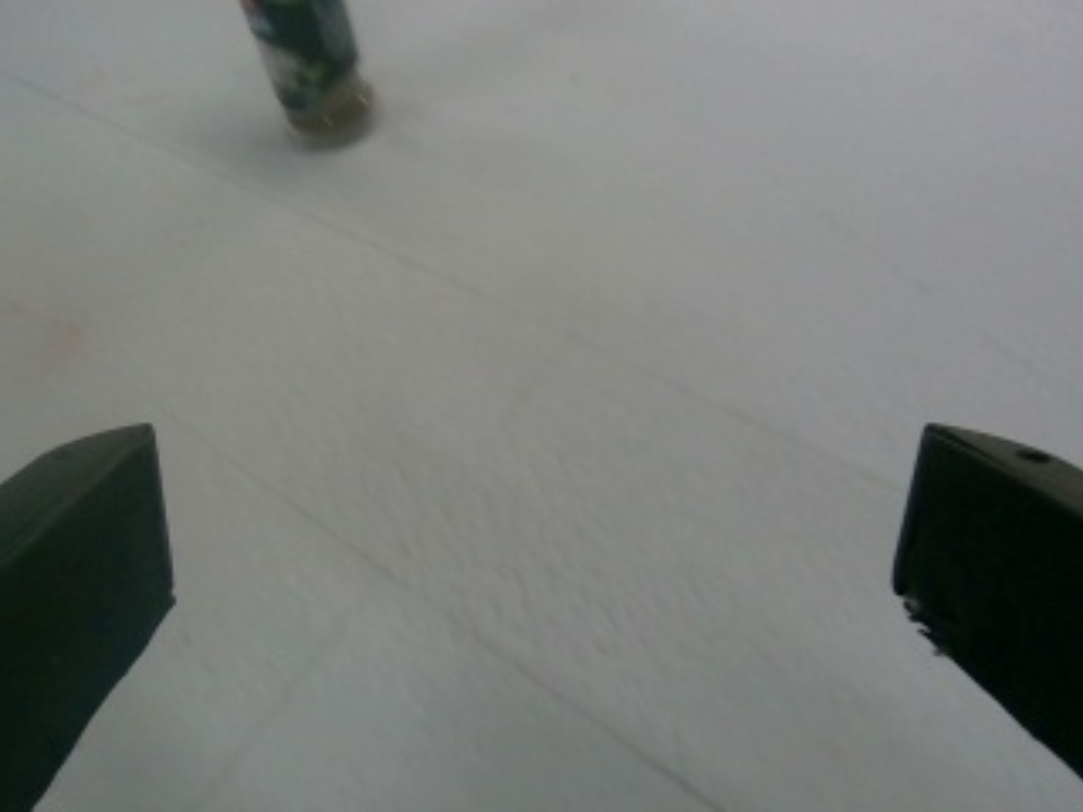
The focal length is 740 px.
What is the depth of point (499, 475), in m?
0.209
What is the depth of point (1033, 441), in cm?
19.1
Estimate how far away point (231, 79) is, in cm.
34.1
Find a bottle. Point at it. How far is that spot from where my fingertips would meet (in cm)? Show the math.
Where the fingertips would meet: at (520, 448), depth ≈ 11.2 cm
Bottle: at (340, 113), depth ≈ 28.9 cm
Ahead = object depth - fingertip depth = 28.9 - 11.2 = 17.7 cm
Right of the fingertips ≈ -5.7 cm
Down from the fingertips ≈ -12.1 cm
Total distance = √(ahead² + right² + down²) = √(17.7² + (-5.7)² + (-12.1)²) = 22.2 cm
